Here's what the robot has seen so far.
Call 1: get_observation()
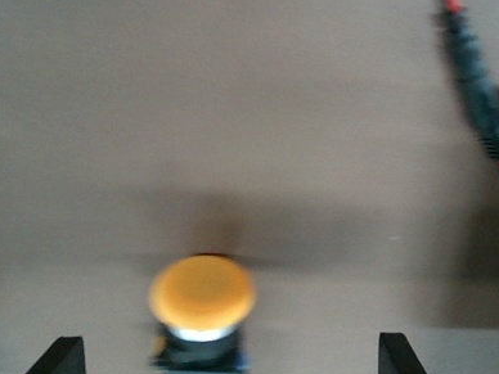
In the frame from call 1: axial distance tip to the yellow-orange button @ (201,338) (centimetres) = 3.0
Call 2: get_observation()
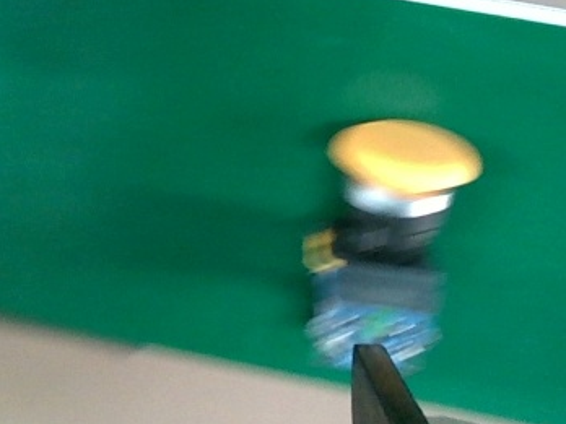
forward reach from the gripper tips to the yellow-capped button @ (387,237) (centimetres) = 4.8
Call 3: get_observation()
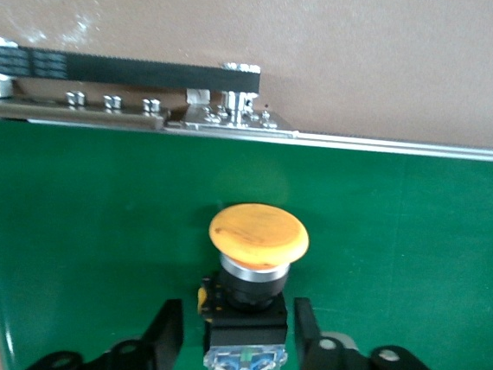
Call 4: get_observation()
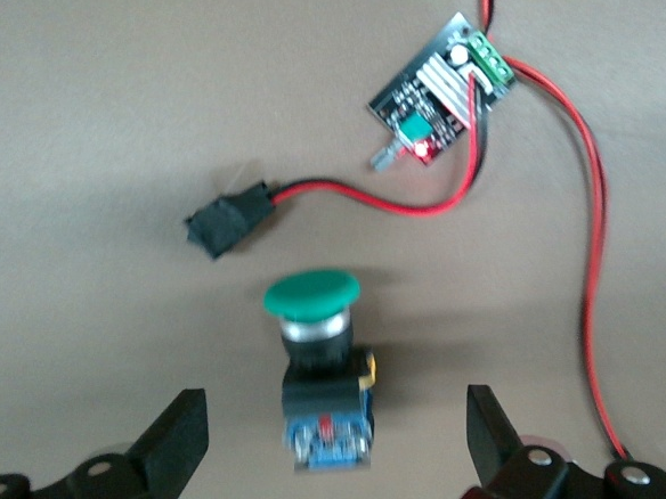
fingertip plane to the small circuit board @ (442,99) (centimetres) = 1.8
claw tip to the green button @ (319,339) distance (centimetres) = 2.3
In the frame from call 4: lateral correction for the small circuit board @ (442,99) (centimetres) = right: 4.0
